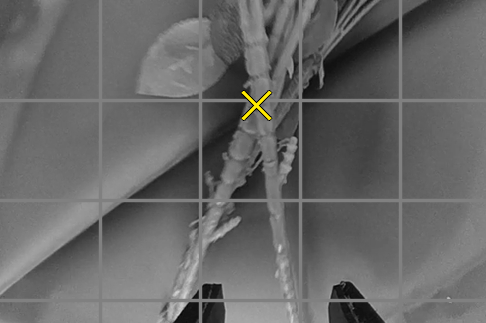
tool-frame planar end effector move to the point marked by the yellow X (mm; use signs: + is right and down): (-9, -51)
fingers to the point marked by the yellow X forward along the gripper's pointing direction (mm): 40
